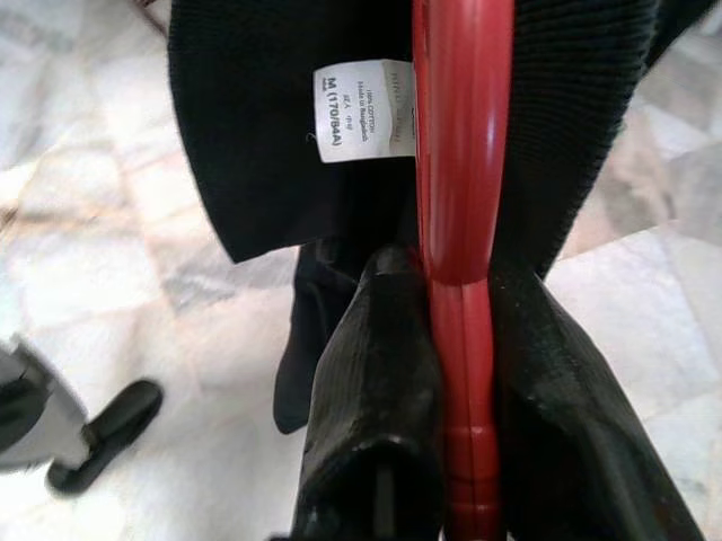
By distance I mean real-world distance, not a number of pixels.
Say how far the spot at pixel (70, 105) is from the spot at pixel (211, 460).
They're about 826 mm apart.
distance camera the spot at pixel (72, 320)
Roughly 784 mm from the viewpoint.
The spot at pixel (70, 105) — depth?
It's roughly 1000 mm from the lens.
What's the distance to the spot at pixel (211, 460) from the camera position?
697 mm, roughly.
